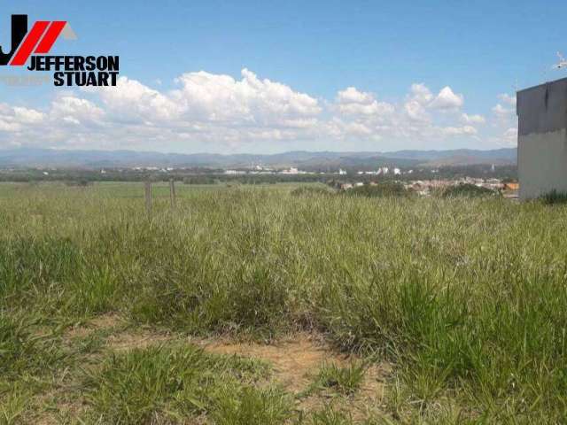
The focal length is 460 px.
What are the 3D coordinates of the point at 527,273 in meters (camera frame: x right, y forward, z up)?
(1.91, 3.62, -0.47)

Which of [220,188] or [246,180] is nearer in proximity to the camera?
[220,188]

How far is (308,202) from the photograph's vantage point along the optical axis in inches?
336

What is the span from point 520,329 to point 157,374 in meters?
2.12

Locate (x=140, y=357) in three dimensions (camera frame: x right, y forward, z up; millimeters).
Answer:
(-870, 2820, -880)

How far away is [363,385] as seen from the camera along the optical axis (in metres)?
2.71

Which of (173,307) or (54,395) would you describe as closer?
(54,395)

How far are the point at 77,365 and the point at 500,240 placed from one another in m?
4.20

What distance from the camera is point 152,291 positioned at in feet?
13.4

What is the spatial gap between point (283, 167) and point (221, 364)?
5076cm

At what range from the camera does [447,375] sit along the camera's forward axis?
2.61 m

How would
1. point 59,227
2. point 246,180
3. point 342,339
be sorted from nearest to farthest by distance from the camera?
point 342,339, point 59,227, point 246,180

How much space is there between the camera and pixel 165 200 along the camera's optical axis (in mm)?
11547

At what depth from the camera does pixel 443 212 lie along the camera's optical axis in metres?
6.96

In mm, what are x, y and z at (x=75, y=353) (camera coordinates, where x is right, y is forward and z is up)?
(-1402, 3131, -953)

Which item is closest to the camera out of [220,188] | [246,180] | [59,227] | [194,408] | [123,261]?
[194,408]

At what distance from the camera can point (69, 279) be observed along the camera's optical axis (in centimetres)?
436

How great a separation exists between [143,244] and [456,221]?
13.3ft

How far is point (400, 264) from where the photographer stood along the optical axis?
12.1 feet

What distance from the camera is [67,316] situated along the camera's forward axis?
3844 millimetres

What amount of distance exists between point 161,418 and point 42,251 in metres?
3.25

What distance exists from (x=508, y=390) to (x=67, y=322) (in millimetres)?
3120

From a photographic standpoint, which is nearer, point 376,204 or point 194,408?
point 194,408
